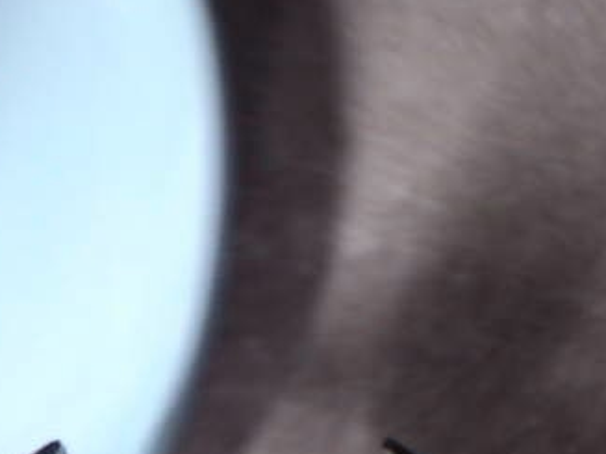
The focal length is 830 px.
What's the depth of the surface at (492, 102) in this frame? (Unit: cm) 13.9
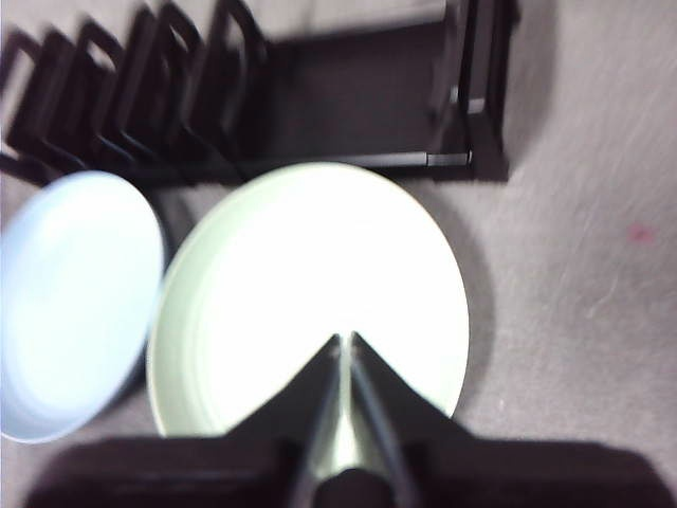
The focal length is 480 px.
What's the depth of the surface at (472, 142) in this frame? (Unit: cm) 23.6
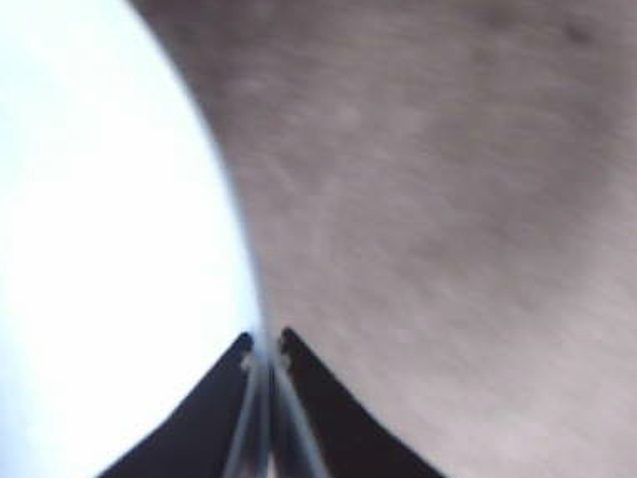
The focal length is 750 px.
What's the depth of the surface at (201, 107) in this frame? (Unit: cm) 28.8
